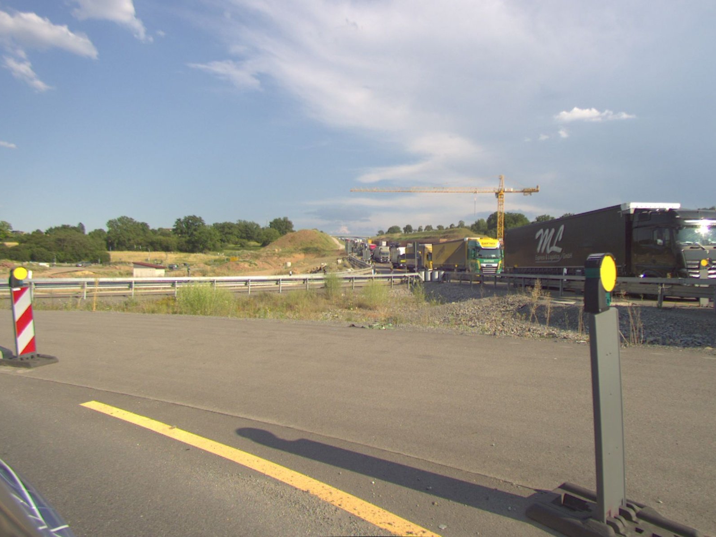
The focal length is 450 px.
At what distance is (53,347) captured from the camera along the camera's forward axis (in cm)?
840

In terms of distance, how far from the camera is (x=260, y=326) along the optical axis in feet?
34.9

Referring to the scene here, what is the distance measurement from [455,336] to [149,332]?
6574mm

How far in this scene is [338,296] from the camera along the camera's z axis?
28.6 m

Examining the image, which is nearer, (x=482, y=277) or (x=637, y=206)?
(x=637, y=206)

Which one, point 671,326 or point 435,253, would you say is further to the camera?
point 435,253

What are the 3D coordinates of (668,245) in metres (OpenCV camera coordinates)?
(12.05, -0.88, 16.79)

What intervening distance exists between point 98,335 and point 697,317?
13.4 meters

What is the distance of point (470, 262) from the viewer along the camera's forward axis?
133 ft

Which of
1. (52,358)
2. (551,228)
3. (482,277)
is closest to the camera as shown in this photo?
(52,358)

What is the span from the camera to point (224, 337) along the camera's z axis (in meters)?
9.23

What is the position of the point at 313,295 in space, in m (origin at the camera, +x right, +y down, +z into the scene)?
(-2.63, 1.56, 26.99)

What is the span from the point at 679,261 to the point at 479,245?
914 inches

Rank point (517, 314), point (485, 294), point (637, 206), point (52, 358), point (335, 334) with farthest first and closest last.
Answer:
point (485, 294) > point (637, 206) > point (517, 314) > point (335, 334) > point (52, 358)

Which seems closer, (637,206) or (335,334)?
(335,334)

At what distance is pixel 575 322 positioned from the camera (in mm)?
12069

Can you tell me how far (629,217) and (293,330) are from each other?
16.7 metres

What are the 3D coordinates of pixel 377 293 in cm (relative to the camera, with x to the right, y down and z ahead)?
(102, 127, 2301)

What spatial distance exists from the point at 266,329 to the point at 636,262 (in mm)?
16556

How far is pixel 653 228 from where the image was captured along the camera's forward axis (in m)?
17.4

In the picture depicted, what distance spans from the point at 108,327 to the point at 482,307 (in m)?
14.3

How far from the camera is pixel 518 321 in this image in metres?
14.3

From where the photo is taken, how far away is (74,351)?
7932 mm
